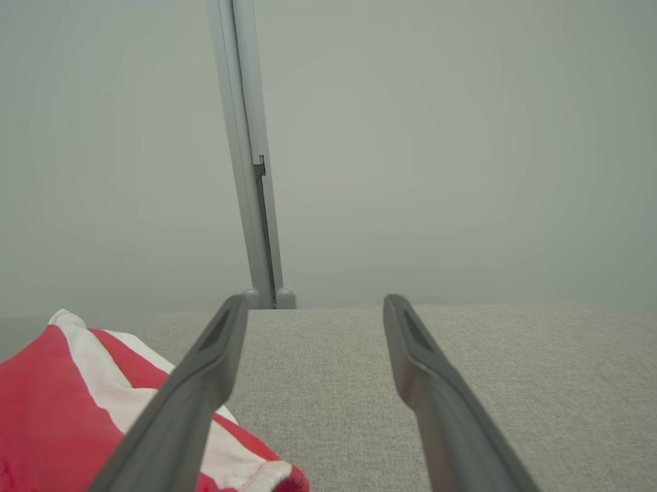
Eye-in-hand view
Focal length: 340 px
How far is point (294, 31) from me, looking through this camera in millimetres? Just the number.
545
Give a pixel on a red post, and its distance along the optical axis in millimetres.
no red post visible
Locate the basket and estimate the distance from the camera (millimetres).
basket not visible
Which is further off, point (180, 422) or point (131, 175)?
point (131, 175)
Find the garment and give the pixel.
(8, 424)
